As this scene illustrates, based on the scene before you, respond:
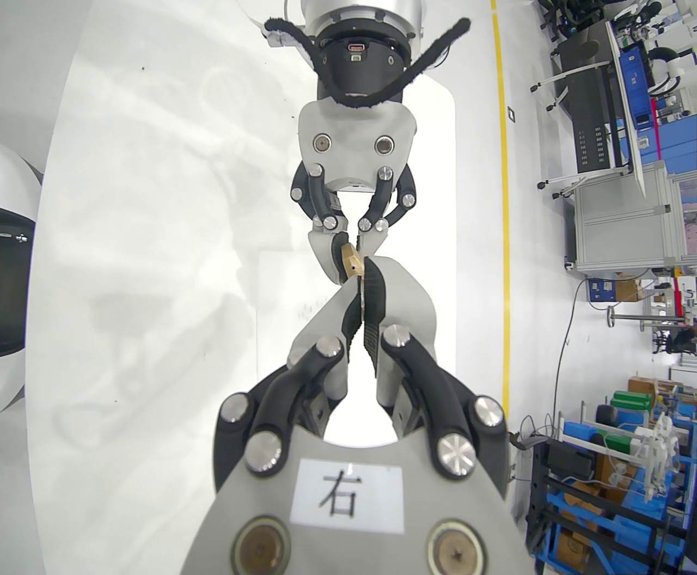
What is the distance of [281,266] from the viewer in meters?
0.344

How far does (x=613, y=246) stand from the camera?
229.8cm

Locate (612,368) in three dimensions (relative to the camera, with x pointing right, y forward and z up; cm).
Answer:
(357.7, 333.9, -131.4)

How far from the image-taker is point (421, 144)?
1.615ft

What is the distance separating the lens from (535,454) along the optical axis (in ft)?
5.983

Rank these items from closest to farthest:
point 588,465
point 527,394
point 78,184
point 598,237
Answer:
point 78,184 < point 588,465 < point 527,394 < point 598,237

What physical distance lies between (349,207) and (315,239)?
24.6 cm

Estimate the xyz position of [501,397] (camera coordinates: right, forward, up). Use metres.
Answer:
(1.085, 1.850, -0.902)

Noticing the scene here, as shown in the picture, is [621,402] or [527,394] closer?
[527,394]

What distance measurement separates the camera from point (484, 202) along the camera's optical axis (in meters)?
1.876

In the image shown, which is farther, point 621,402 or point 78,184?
point 621,402

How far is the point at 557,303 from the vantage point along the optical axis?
244.2 centimetres

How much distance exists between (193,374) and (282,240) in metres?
0.195

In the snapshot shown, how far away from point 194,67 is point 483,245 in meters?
1.901

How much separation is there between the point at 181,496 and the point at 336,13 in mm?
471

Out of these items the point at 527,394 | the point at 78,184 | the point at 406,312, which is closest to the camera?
the point at 406,312

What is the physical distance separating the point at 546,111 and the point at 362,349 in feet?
11.649

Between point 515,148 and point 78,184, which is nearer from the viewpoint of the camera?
point 78,184

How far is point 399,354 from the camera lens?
0.081m

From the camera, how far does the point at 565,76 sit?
2.361m

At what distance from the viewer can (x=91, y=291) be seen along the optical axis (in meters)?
0.245

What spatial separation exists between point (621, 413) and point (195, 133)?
16.256ft

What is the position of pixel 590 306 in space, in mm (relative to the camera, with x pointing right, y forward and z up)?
(2804, 2933, -387)
